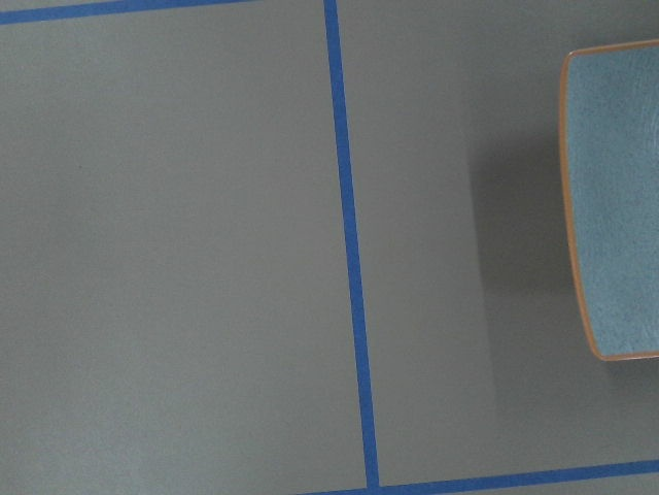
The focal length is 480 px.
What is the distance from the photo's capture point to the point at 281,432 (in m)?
0.378

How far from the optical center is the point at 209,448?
0.378m

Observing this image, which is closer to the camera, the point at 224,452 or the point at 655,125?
the point at 655,125

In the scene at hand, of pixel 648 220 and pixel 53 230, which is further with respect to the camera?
pixel 53 230

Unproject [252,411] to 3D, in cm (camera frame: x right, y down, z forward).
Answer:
(-6.1, 12.8, 37.8)

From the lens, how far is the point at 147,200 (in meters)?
0.378

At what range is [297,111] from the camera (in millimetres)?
378

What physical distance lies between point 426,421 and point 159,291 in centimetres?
23.5

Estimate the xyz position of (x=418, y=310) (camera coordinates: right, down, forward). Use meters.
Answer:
(0.070, 0.049, 0.378)

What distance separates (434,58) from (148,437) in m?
0.375

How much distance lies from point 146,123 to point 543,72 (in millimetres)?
316

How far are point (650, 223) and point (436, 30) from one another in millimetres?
212

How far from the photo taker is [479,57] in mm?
377

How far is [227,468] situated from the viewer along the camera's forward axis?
37.8 centimetres

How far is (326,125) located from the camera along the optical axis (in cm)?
37.8

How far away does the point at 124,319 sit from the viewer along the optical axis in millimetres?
378

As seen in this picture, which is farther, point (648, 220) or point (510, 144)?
point (510, 144)

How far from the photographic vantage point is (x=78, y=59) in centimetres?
37.7

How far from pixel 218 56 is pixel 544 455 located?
40.7cm

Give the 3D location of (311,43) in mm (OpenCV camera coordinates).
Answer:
(-14, -162, 377)

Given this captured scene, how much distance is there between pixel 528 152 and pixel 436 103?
0.271 feet
